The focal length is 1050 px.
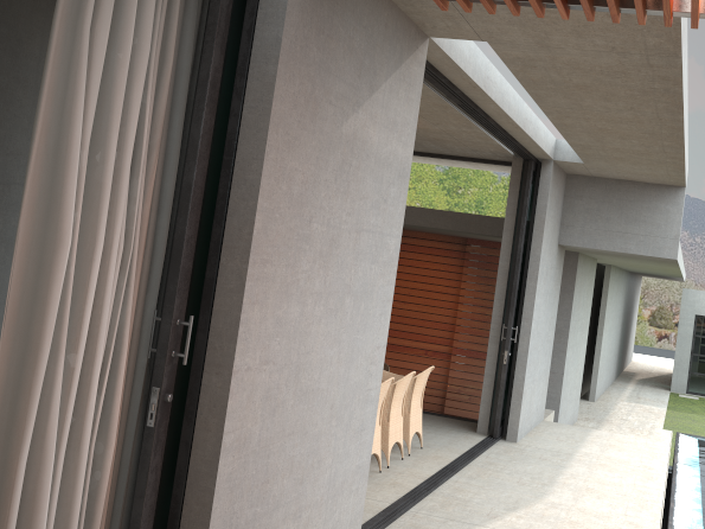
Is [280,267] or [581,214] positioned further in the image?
[581,214]

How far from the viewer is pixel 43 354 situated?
11.9 feet

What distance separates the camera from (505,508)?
28.7 ft

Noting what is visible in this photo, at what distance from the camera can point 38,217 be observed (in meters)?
3.62

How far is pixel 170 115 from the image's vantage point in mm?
4238

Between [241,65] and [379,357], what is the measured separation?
2439 mm

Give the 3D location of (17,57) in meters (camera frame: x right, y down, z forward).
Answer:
(-1.93, -1.19, 6.04)

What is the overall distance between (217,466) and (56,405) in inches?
30.4

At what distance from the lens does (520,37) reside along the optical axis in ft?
19.4

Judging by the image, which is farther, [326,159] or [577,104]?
[577,104]

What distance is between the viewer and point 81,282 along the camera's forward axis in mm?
3811

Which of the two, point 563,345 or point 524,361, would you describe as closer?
point 524,361

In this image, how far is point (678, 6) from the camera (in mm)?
4297

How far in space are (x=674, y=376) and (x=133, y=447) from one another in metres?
25.6

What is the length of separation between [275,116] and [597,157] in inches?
296

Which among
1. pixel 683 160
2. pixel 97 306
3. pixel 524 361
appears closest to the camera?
pixel 97 306

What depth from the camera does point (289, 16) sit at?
166 inches

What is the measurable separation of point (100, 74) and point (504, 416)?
9.41 m

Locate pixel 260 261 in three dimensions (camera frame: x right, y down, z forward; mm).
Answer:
(-375, -15, 4308)

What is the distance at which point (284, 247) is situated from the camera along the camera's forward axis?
4.54m

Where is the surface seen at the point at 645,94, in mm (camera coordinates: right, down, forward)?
(2027, -1174, 7096)

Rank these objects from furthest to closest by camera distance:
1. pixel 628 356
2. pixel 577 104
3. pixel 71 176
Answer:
pixel 628 356 → pixel 577 104 → pixel 71 176

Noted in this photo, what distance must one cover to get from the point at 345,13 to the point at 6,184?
8.09 ft
